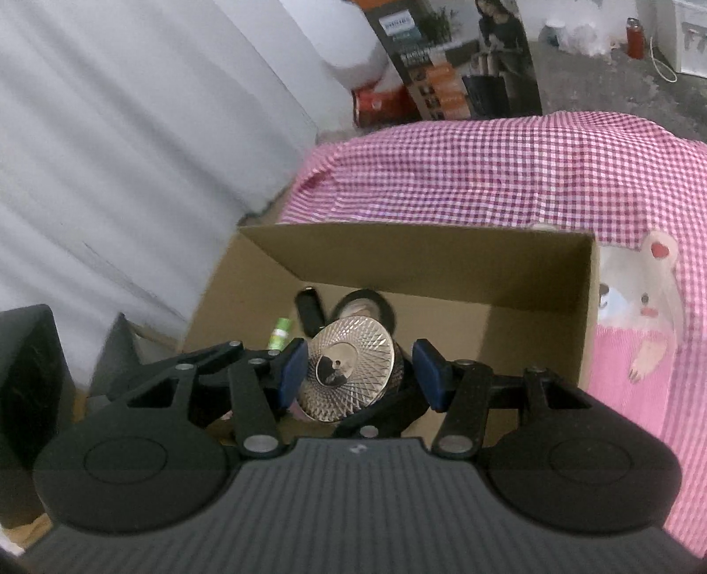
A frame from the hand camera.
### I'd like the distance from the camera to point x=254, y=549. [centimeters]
3.3 centimeters

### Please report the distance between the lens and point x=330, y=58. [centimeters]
125.8 centimeters

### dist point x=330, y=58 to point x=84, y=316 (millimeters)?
1472 millimeters

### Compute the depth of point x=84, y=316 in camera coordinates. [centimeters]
84.7 centimeters

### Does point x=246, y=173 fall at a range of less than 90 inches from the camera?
Yes

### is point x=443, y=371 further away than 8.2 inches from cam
No

